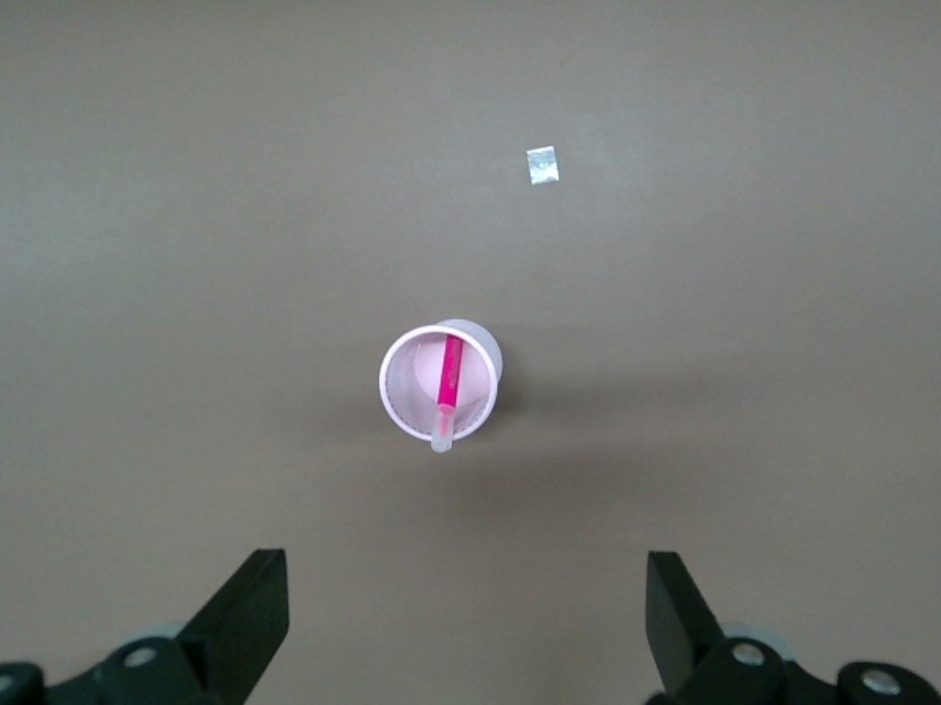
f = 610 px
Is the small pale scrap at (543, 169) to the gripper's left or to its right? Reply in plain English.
The small pale scrap at (543, 169) lies to the gripper's right.
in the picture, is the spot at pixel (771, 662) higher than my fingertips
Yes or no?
No.
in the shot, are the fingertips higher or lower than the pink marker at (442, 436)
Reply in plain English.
In the shot, the fingertips appear lower than the pink marker at (442, 436).
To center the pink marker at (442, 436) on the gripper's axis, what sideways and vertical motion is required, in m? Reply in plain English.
The alignment correction needed for the pink marker at (442, 436) in the end effector's frame is 0.038 m left and 0.038 m down.
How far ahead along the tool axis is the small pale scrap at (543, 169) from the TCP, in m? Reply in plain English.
Counting only the direction the gripper points, the small pale scrap at (543, 169) is ahead of the jaw tips by 0.382 m.
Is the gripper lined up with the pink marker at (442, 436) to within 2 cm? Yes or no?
no
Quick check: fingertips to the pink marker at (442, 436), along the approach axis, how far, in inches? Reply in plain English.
The approach depth from the fingertips to the pink marker at (442, 436) is about 11.1 in.
